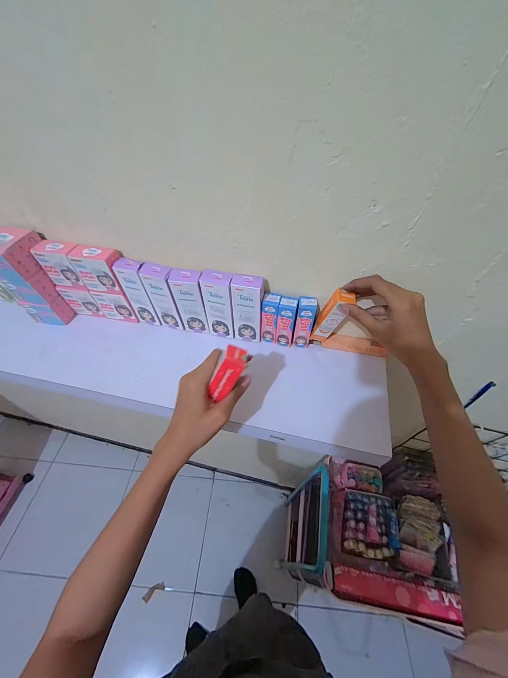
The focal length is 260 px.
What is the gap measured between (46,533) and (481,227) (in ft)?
5.593

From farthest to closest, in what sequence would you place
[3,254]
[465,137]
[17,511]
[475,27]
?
[17,511], [3,254], [465,137], [475,27]

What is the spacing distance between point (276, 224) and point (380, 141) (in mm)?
118

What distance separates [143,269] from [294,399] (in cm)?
27.6

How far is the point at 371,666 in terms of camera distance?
34.56 inches

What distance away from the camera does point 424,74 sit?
192 mm

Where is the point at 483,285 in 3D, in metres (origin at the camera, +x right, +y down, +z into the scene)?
(0.258, -0.061, 0.292)

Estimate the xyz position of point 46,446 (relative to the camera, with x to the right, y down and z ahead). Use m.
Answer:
(-1.014, 0.524, 1.269)

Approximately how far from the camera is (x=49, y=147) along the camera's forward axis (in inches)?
13.97

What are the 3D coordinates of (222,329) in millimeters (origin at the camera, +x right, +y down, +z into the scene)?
(-50, -15, 408)

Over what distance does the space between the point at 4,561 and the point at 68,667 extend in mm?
1287

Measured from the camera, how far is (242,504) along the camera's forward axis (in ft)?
3.860

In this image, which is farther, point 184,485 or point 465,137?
point 184,485

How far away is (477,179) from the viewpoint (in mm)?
227

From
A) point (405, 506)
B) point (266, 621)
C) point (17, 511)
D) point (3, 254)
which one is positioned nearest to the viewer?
point (3, 254)

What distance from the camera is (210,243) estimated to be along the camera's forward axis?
0.337m

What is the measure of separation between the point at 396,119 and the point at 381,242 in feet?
0.348

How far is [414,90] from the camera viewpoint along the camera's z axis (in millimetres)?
199

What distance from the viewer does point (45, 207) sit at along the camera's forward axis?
1.227 feet

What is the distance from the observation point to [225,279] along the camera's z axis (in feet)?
1.106

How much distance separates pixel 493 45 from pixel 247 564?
4.696ft

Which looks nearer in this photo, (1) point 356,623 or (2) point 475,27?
(2) point 475,27

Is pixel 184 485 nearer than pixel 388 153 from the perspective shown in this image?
No
